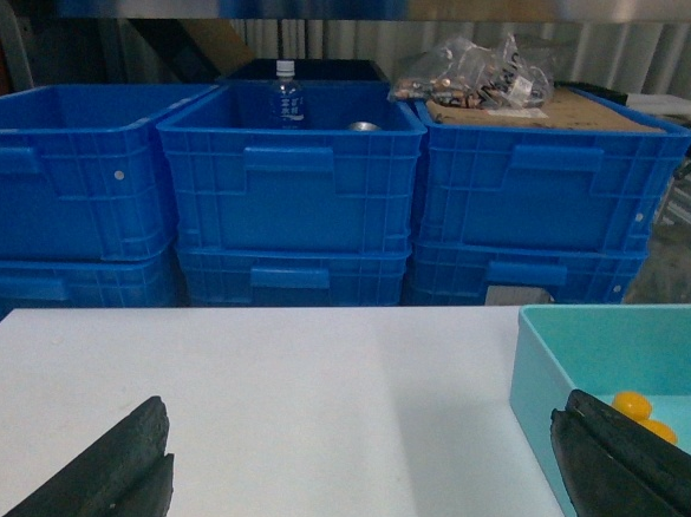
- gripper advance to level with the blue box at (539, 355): 22 cm
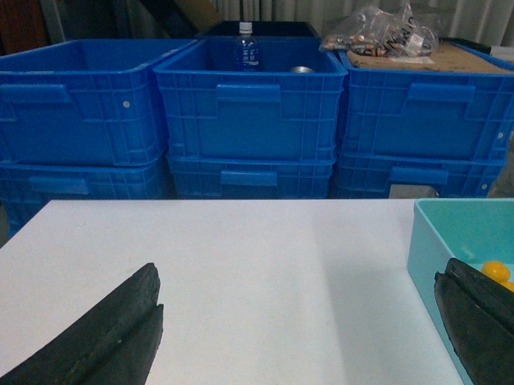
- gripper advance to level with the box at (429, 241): 22 cm
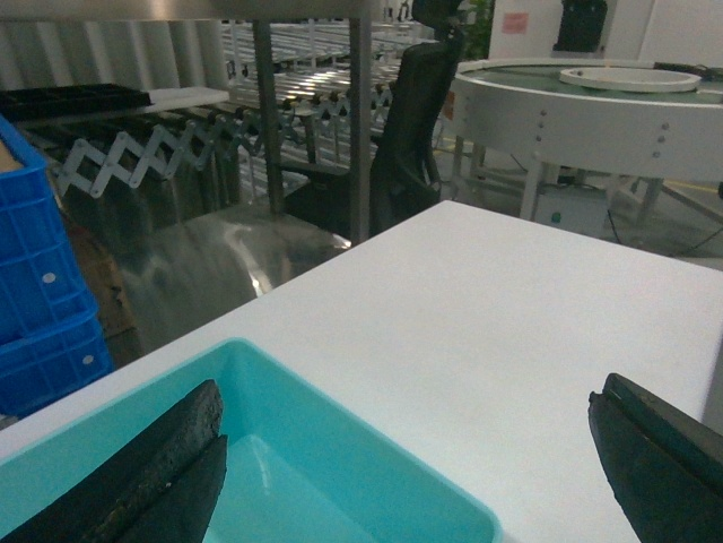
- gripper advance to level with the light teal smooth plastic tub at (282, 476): 16 cm
